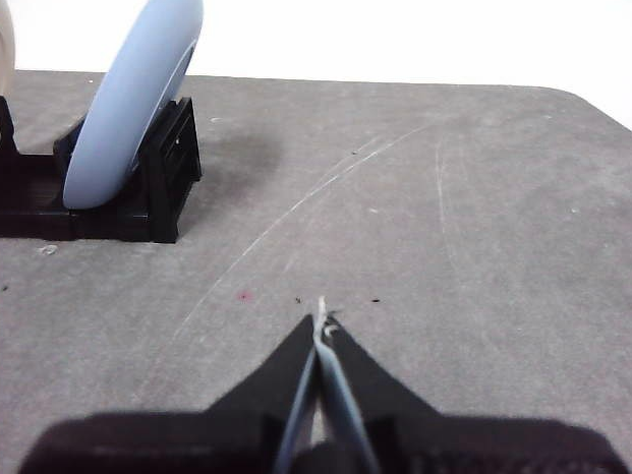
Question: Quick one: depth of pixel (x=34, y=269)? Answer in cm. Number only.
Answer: 32.7

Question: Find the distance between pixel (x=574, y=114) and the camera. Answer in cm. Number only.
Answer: 64.2

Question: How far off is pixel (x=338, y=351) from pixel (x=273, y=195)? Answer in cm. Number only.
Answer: 33.2

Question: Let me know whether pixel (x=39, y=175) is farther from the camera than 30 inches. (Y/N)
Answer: N

